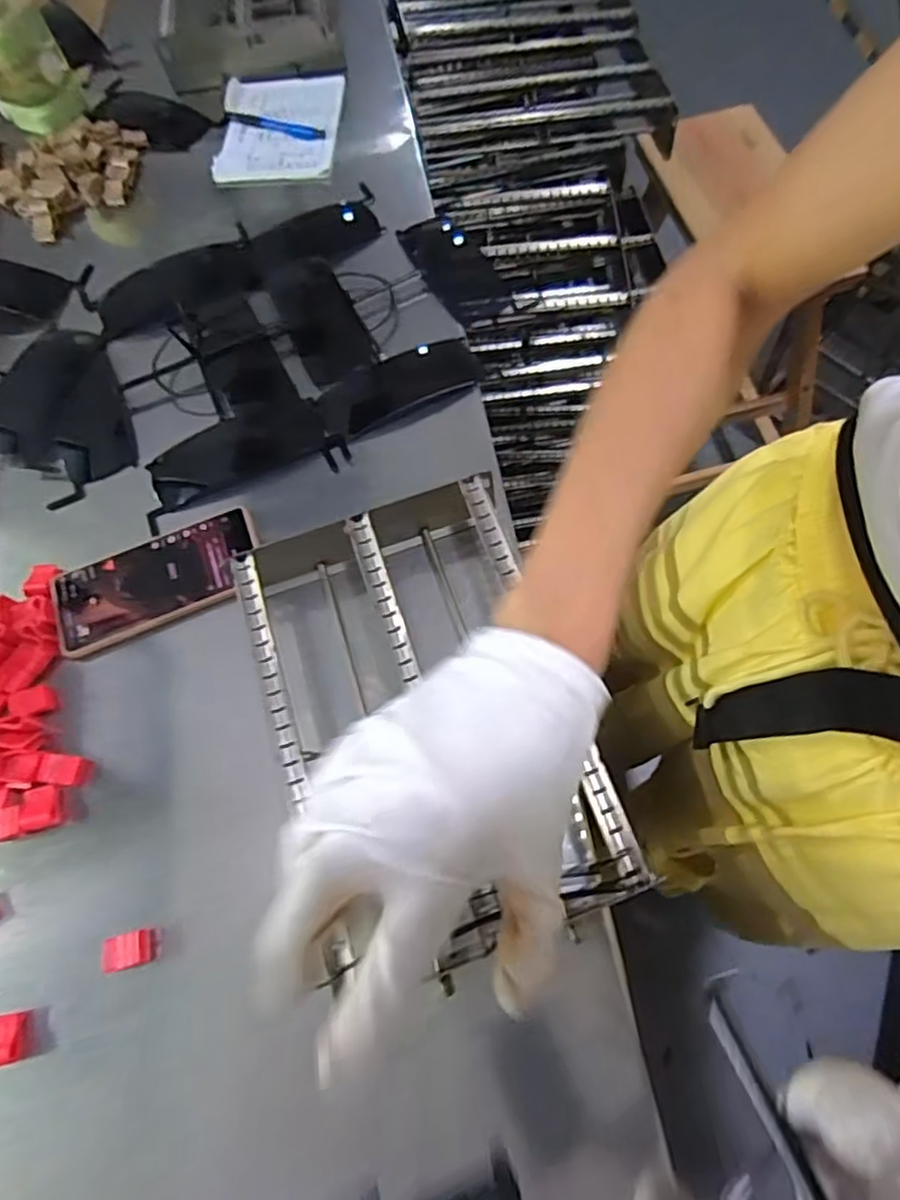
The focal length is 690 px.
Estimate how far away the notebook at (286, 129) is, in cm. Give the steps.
Edge pixels: (211, 161), (333, 160)
Real size ~ 14.0 cm
Apparent size = sqrt((333 - 211)**2 + (161 - 160)**2) = 122 px
Depth = focal length * real size / apparent size = 690 * 14.0 / 122 = 79.2 cm
